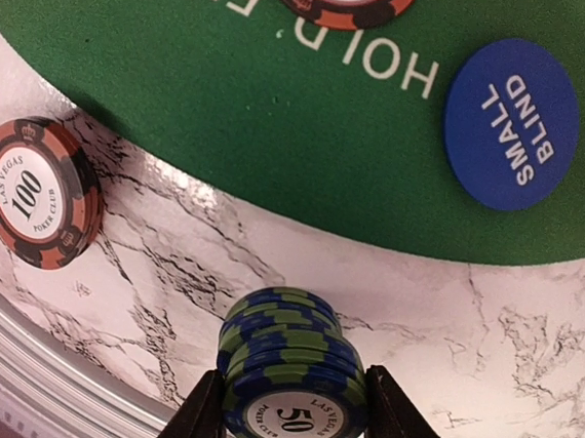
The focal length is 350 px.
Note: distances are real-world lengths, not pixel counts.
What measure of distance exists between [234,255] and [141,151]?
4.0cm

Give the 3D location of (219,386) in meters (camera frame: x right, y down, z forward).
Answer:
(-0.020, 0.046, 0.088)

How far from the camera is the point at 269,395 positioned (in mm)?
79

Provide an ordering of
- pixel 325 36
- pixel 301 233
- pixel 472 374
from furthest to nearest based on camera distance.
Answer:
pixel 472 374, pixel 301 233, pixel 325 36

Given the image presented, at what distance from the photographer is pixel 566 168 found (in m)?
0.085

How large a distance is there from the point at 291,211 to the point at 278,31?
0.047 meters

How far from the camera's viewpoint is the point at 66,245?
0.080m

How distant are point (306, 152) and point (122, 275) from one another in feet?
0.234

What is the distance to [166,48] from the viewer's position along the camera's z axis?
78mm

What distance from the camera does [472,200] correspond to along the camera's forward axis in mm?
93

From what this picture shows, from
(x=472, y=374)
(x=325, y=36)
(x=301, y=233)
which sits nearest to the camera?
(x=325, y=36)

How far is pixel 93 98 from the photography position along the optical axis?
0.271 ft

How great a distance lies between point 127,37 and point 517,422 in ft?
0.783

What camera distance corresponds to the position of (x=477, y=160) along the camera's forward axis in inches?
3.35

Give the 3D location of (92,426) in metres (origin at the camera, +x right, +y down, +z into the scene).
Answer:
(-0.107, 0.112, 0.147)

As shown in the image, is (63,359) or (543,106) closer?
(543,106)

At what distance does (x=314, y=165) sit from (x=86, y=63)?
6.9cm

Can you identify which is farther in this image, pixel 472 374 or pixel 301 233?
pixel 472 374

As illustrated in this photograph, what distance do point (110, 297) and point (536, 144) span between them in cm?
14.4

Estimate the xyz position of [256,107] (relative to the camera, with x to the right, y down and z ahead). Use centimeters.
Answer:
(-0.9, -2.8, 8.4)

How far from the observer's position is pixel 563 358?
4.98 inches

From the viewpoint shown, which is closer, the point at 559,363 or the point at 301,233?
the point at 301,233

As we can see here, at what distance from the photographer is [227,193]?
96 mm
